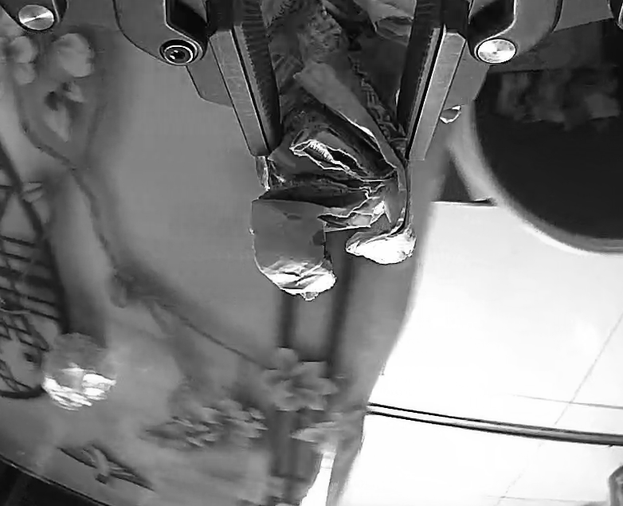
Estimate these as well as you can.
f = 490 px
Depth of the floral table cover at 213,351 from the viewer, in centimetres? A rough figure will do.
Around 35 cm.
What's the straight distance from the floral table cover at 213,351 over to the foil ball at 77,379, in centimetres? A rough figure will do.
About 12 cm apart.
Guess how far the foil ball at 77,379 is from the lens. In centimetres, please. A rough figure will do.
It's about 35 cm away.
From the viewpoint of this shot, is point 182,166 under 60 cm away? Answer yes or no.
Yes
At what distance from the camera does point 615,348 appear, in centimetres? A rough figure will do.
Maybe 115 cm.
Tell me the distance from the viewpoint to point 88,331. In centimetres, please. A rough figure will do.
Maybe 38 cm.
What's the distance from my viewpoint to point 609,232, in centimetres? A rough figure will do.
Its depth is about 33 cm.
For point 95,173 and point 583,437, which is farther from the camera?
Point 583,437 is deeper.
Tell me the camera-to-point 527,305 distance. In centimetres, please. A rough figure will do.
That's 114 cm.
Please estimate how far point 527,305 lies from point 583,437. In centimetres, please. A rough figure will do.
Somewhere around 63 cm.
